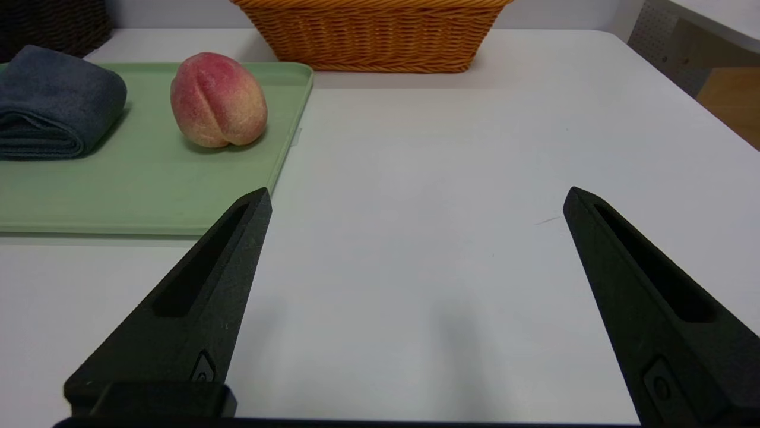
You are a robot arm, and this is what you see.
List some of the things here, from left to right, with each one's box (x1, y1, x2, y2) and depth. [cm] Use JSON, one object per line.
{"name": "dark blue folded towel", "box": [0, 45, 126, 159], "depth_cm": 30.1}
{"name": "green cutting board", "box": [0, 62, 313, 235], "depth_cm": 30.2}
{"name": "pink peach", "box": [170, 52, 268, 148], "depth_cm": 28.8}
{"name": "orange wicker basket", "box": [231, 0, 512, 73], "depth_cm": 41.1}

